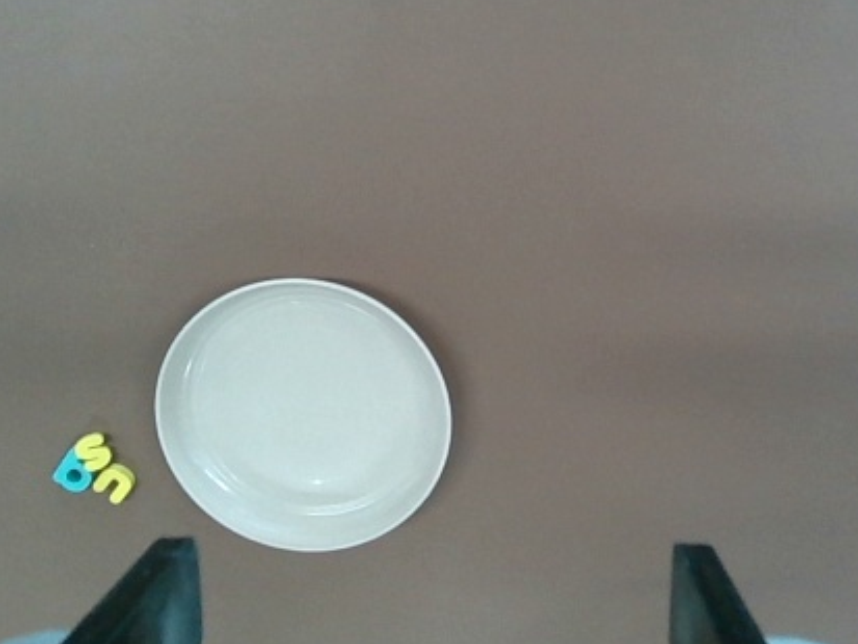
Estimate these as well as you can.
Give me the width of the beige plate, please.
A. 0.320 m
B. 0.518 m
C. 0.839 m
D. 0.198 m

D.

